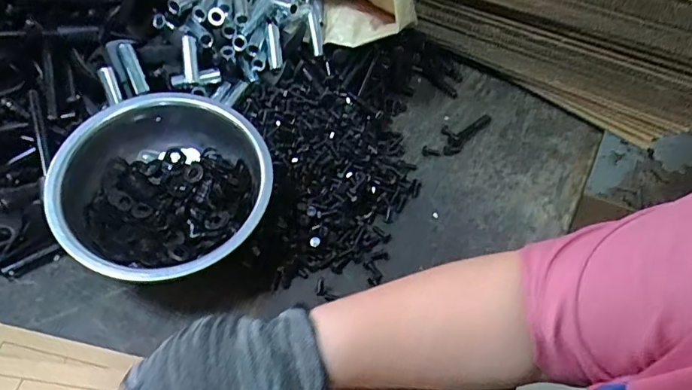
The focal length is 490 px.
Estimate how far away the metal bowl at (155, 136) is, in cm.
42.7
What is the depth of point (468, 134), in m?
0.579
